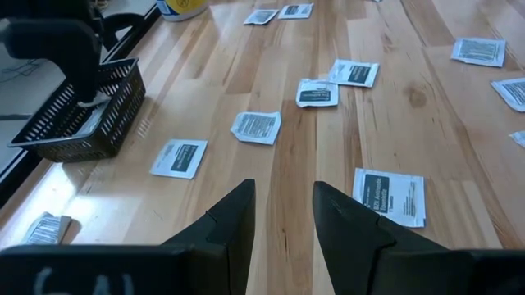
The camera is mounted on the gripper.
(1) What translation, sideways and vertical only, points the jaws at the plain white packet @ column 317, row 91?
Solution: Right 0.058 metres, then up 0.010 metres.
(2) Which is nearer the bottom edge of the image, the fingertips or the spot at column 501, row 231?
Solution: The spot at column 501, row 231.
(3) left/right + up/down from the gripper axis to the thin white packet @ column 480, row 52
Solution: Right 0.259 metres, then up 0.058 metres.
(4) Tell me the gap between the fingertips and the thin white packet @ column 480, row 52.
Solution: 0.369 metres.
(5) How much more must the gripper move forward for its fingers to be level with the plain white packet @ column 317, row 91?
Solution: 0.249 metres.
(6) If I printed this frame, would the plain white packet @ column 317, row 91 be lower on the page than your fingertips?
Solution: No.
